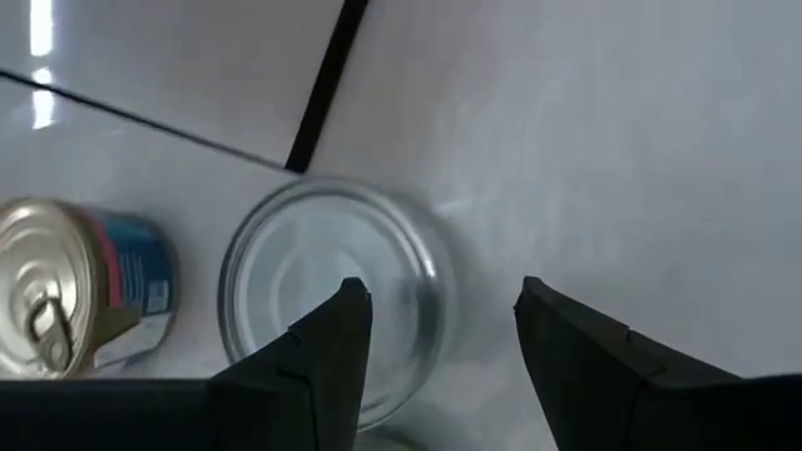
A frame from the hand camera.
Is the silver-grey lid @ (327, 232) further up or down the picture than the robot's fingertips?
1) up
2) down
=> 1
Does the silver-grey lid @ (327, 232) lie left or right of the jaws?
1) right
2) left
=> 2
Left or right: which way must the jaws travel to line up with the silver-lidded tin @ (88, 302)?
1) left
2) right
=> 1
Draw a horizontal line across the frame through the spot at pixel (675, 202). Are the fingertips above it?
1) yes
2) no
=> 2
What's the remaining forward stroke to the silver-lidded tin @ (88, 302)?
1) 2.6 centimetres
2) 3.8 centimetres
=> 2
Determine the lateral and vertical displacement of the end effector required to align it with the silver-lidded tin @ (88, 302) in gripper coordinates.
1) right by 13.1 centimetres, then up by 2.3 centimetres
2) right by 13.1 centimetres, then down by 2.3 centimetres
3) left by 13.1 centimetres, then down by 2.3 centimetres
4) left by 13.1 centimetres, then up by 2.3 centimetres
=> 3
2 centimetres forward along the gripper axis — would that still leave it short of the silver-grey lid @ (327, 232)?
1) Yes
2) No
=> 1
